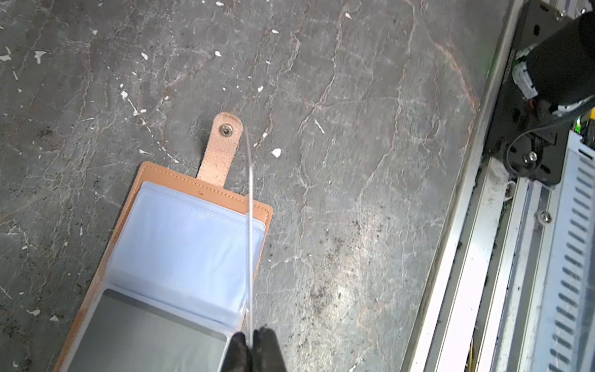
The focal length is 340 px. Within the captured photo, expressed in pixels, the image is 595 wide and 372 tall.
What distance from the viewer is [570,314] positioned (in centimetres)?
31.8

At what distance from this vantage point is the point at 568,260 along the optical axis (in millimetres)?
332

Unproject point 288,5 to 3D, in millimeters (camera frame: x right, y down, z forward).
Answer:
(-9, -163, 320)

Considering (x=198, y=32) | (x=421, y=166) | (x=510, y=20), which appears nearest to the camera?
(x=198, y=32)

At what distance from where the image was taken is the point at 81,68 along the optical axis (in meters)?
0.248

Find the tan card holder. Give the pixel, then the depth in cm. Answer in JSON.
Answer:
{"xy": [257, 214], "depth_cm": 25.8}

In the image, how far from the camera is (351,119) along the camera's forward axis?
30.8 centimetres

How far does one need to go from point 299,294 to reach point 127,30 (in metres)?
0.245

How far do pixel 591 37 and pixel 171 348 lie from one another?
0.392 m

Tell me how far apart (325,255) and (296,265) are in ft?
0.081

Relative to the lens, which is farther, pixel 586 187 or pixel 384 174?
pixel 586 187

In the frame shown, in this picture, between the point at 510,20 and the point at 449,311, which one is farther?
the point at 510,20

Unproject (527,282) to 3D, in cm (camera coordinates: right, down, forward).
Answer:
(18.7, 7.3, 31.5)

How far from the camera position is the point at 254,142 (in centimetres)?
27.7

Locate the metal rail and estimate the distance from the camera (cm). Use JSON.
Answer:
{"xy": [453, 293], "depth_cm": 29.6}

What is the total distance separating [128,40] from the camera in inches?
10.43

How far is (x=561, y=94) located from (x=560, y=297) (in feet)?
0.548

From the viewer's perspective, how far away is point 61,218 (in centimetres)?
22.2

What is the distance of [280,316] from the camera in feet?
0.825
